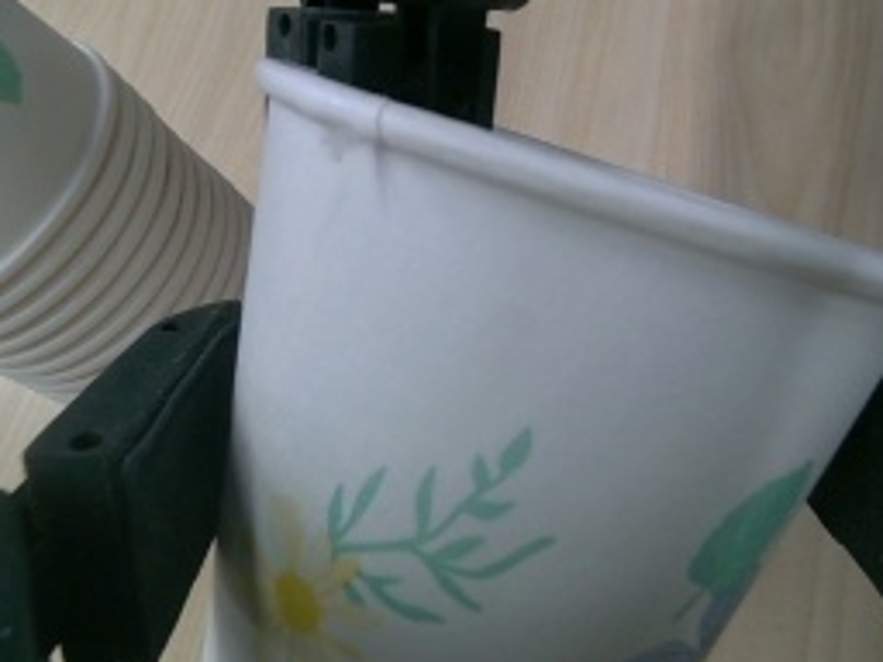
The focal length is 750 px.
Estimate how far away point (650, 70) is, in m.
0.235
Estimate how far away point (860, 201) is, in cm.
19.2
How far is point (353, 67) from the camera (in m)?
0.073
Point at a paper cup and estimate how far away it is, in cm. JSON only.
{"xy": [567, 356], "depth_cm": 5.3}
